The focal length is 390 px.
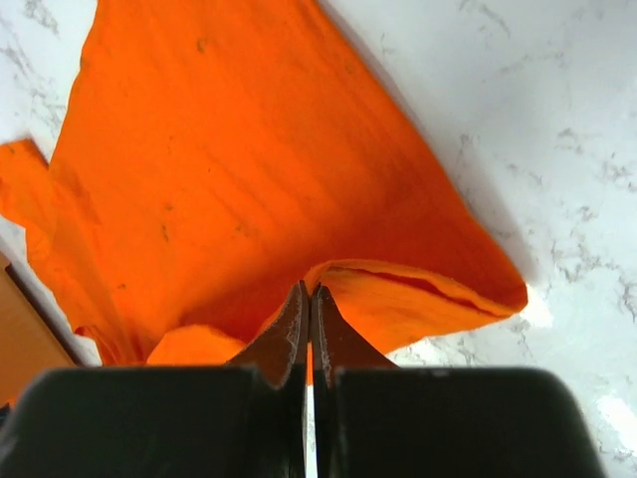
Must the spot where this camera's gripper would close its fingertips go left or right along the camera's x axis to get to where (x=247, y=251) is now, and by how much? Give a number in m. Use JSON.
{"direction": "left", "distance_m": 0.050}

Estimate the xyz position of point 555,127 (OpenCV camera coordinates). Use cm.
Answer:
(9.6, -4.5, 15.5)

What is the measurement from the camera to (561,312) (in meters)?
0.18

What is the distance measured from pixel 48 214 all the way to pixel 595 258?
0.54 metres

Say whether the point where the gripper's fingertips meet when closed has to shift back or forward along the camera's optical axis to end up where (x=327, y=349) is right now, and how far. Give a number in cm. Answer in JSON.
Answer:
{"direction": "back", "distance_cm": 6.3}

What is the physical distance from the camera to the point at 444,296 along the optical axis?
200 millimetres

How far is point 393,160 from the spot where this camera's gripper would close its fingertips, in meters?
0.09

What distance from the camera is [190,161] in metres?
0.28

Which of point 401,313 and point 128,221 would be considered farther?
point 128,221

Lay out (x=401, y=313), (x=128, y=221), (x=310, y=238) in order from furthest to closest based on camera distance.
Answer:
(x=128, y=221) > (x=310, y=238) > (x=401, y=313)

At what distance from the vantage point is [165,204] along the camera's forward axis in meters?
0.33

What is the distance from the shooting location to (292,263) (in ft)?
0.89

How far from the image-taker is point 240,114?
9.43 inches

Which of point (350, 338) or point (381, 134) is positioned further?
point (381, 134)

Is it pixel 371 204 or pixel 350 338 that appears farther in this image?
pixel 371 204

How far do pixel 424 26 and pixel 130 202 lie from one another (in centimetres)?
29.4

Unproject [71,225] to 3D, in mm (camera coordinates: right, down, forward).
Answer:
(-282, -17, 443)

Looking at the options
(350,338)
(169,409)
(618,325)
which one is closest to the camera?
(169,409)

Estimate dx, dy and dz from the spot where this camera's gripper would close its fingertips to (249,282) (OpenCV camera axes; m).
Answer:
(-0.051, 0.013, 0.159)

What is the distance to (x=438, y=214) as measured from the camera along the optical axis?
0.646 feet

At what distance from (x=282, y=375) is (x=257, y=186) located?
20.2cm

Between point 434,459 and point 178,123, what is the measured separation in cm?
28.6

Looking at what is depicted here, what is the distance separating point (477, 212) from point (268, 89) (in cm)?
13.2

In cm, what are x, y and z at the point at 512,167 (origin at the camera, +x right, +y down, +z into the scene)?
(8.6, -3.2, 17.0)

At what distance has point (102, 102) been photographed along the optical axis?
0.31 m

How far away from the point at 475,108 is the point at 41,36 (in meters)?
0.36

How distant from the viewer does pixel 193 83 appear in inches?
9.84
